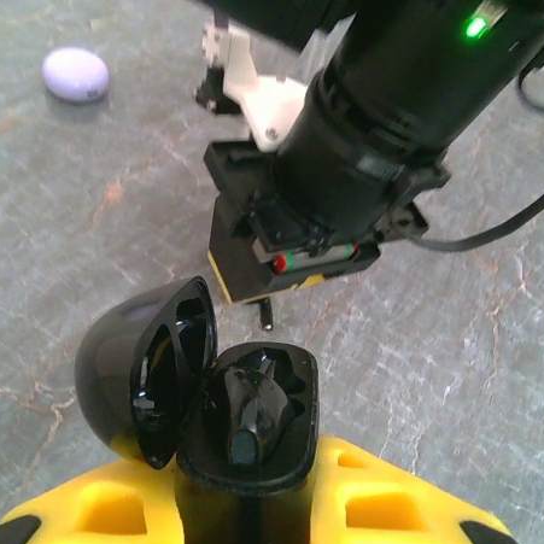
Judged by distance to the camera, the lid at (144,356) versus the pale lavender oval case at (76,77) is closer.
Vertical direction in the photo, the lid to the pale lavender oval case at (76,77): up.
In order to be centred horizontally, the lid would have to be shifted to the right.
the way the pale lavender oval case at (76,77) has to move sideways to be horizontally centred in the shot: right.
